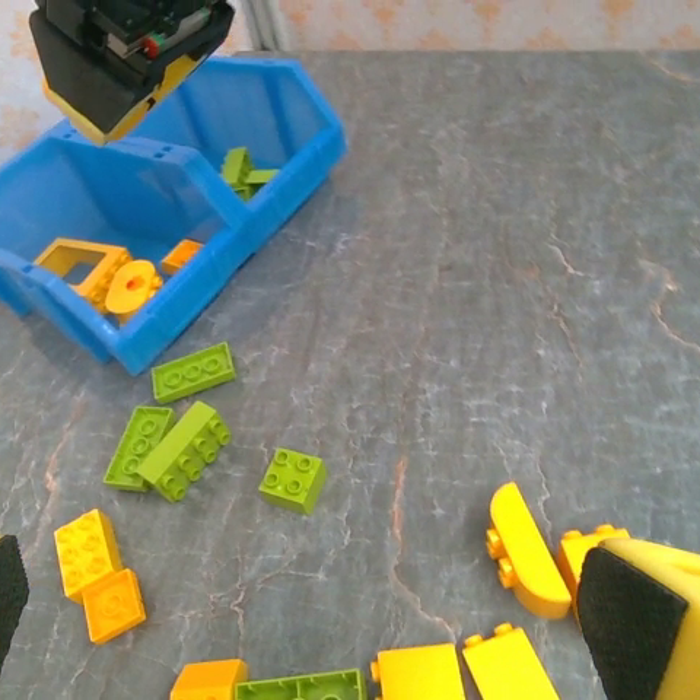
**Question:** Want the lime green brick seen at (150, 422) farther from the image centre? Push it from which side, right or left?
**Answer:** right

**Question:** Where would the lime green brick seen at (150, 422) land, bottom or top, once the image is given a quarter-turn counterclockwise?
**Answer:** bottom

